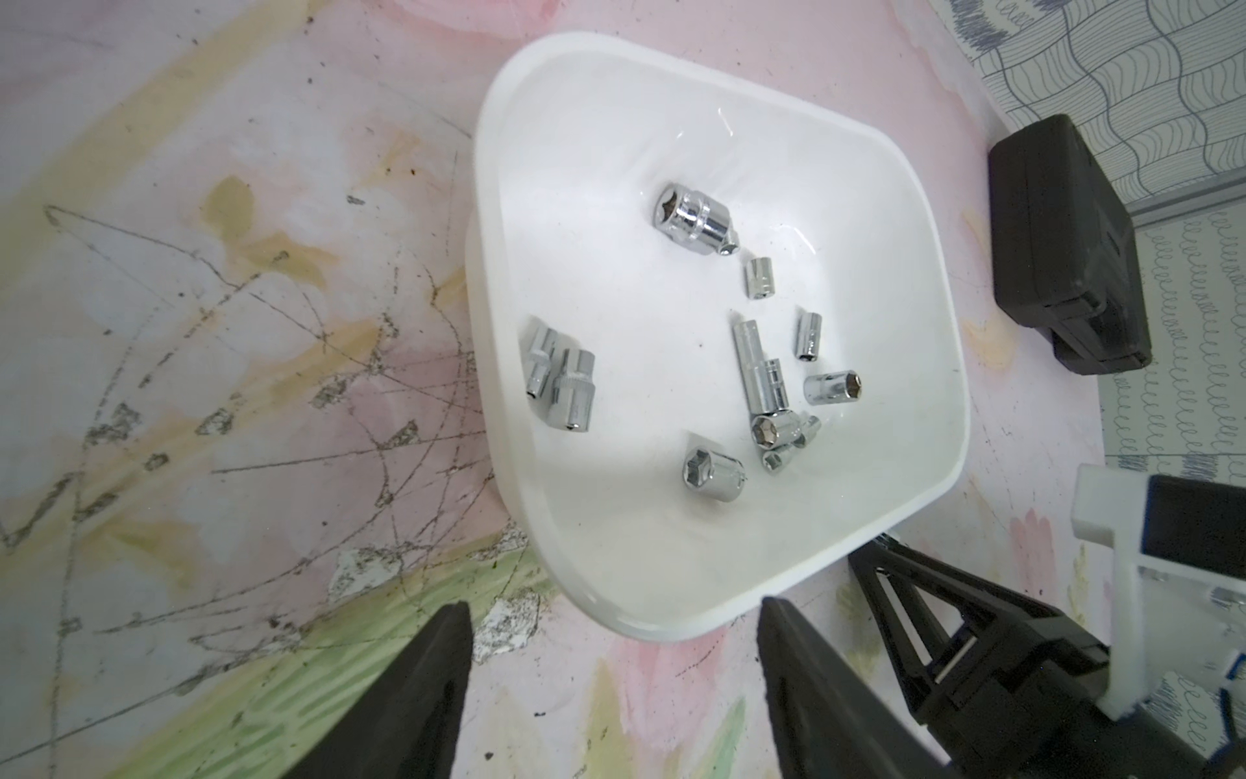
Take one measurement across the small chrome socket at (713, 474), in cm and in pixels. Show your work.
True span: about 3.0 cm
Endpoints: (684, 464), (744, 485)
Span in pixels = sqrt((744 - 684)^2 + (485 - 464)^2) = 64 px
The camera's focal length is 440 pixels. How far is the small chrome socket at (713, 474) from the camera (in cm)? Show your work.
Distance from the camera = focal length * true span / span in pixels = 440 * 3.0 / 64 = 20.6 cm
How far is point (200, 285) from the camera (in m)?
0.128
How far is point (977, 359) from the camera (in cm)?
38.5
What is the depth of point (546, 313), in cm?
17.8
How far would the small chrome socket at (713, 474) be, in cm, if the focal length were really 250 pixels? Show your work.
Distance from the camera = focal length * true span / span in pixels = 250 * 3.0 / 64 = 11.7 cm
